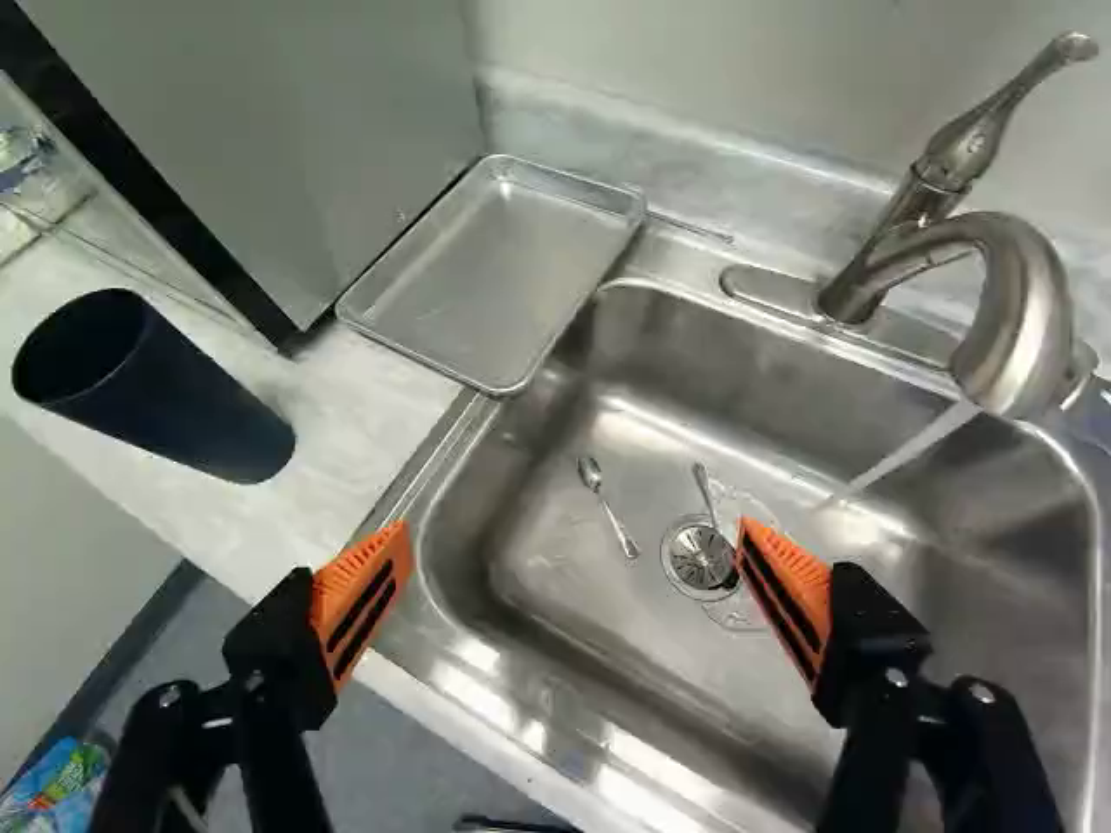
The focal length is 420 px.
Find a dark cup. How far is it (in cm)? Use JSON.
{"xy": [148, 398], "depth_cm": 25.8}
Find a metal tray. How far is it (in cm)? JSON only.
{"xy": [479, 287], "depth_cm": 49.2}
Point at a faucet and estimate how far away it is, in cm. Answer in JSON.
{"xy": [1012, 360], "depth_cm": 21.1}
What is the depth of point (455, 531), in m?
0.427
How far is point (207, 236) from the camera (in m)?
0.305
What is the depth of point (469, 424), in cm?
41.8
